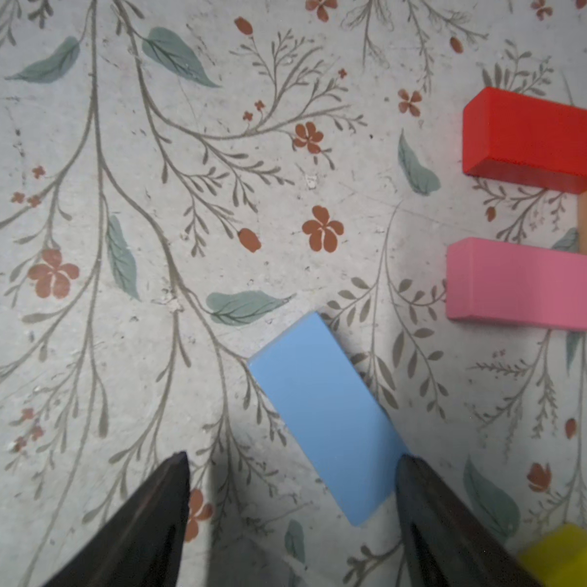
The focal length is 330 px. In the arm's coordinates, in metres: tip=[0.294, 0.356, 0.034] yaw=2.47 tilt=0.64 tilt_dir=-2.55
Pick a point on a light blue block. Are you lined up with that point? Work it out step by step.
Light blue block: at (336, 420)
Going straight down, the gripper lands at: (285, 449)
Offset right in the picture ≈ 0.012 m
Offset up in the picture ≈ 0.012 m
Picture right, in the arm's axes = (cos(yaw), sin(yaw)) = (cos(2.47), sin(2.47)) = (-0.783, 0.622)
Picture up, in the arm's axes = (-sin(yaw), cos(yaw)) = (-0.622, -0.783)
Move = offset right * picture right + offset up * picture up = 0.012 * (-0.783, 0.622) + 0.012 * (-0.622, -0.783) = (-0.017, -0.002) m
New position = tip + move = (0.294, 0.356) + (-0.017, -0.002) = (0.277, 0.354) m
Distance to move = sqrt((-0.017)^2 + (-0.002)^2) = 0.017 m
Lined up (within 0.02 m)? 0.017 < 0.02, so yes
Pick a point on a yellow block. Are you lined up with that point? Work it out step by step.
Yellow block: at (568, 561)
Going straight down, the gripper lands at: (285, 449)
Offset right in the picture ≈ 0.101 m
Offset up in the picture ≈ -0.037 m
Picture right, in the arm's axes = (cos(yaw), sin(yaw)) = (cos(2.47), sin(2.47)) = (-0.783, 0.622)
Picture up, in the arm's axes = (-sin(yaw), cos(yaw)) = (-0.622, -0.783)
Move = offset right * picture right + offset up * picture up = 0.101 * (-0.783, 0.622) + (-0.037) * (-0.622, -0.783) = (-0.056, 0.092) m
New position = tip + move = (0.294, 0.356) + (-0.056, 0.092) = (0.238, 0.448) m
Distance to move = sqrt((-0.056)^2 + 0.092^2) = 0.108 m
Lined up (within 0.02 m)? 0.108 >= 0.02, so no
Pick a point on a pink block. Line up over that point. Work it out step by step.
Pink block: at (512, 284)
Going straight down, the gripper lands at: (285, 449)
Offset right in the picture ≈ 0.084 m
Offset up in the picture ≈ 0.057 m
Picture right, in the arm's axes = (cos(yaw), sin(yaw)) = (cos(2.47), sin(2.47)) = (-0.783, 0.622)
Picture up, in the arm's axes = (-sin(yaw), cos(yaw)) = (-0.622, -0.783)
Move = offset right * picture right + offset up * picture up = 0.084 * (-0.783, 0.622) + 0.057 * (-0.622, -0.783) = (-0.101, 0.008) m
New position = tip + move = (0.294, 0.356) + (-0.101, 0.008) = (0.193, 0.364) m
Distance to move = sqrt((-0.101)^2 + 0.008^2) = 0.101 m
Lined up already (within 0.02 m)? 0.101 >= 0.02, so no
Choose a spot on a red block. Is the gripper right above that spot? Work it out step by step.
Red block: at (532, 141)
Going straight down, the gripper lands at: (285, 449)
Offset right in the picture ≈ 0.097 m
Offset up in the picture ≈ 0.112 m
Picture right, in the arm's axes = (cos(yaw), sin(yaw)) = (cos(2.47), sin(2.47)) = (-0.783, 0.622)
Picture up, in the arm's axes = (-sin(yaw), cos(yaw)) = (-0.622, -0.783)
Move = offset right * picture right + offset up * picture up = 0.097 * (-0.783, 0.622) + 0.112 * (-0.622, -0.783) = (-0.146, -0.027) m
New position = tip + move = (0.294, 0.356) + (-0.146, -0.027) = (0.148, 0.329) m
Distance to move = sqrt((-0.146)^2 + (-0.027)^2) = 0.148 m
Lined up (within 0.02 m)? 0.148 >= 0.02, so no
